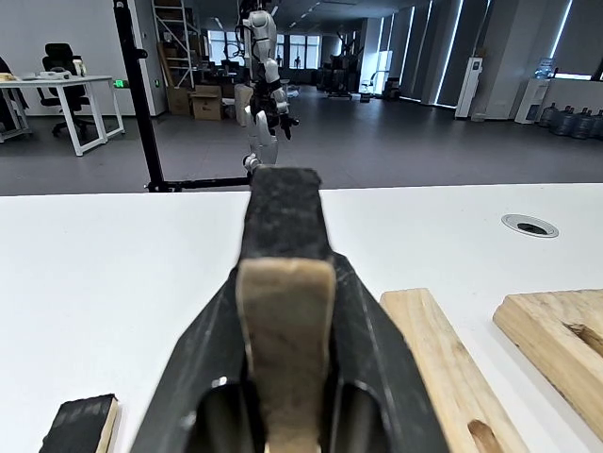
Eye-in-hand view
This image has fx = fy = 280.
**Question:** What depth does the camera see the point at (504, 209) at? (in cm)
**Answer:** 33.4 cm.

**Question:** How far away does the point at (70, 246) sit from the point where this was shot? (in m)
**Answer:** It's 0.240 m away.

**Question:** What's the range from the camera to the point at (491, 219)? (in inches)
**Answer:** Depth: 12.3 in.

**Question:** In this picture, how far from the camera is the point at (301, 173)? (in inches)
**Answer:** About 3.0 in.

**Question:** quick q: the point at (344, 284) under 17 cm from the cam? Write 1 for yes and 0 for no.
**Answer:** 1

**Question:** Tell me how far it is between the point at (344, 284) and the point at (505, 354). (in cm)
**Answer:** Approximately 15.5 cm.

